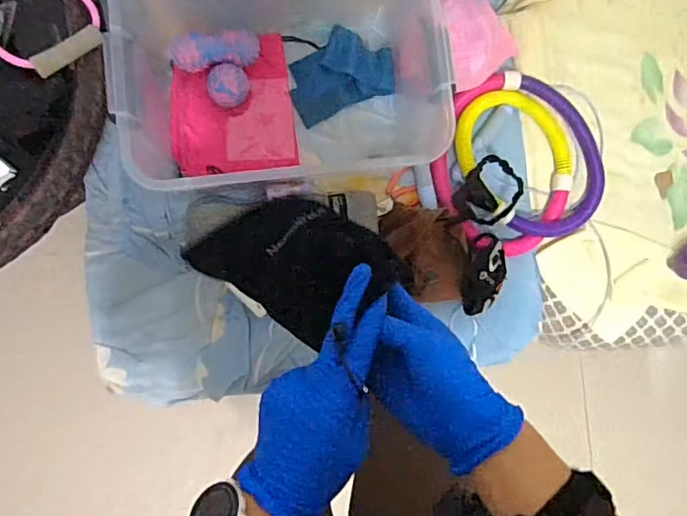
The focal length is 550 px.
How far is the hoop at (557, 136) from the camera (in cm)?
98.7
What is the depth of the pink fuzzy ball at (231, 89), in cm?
93.4
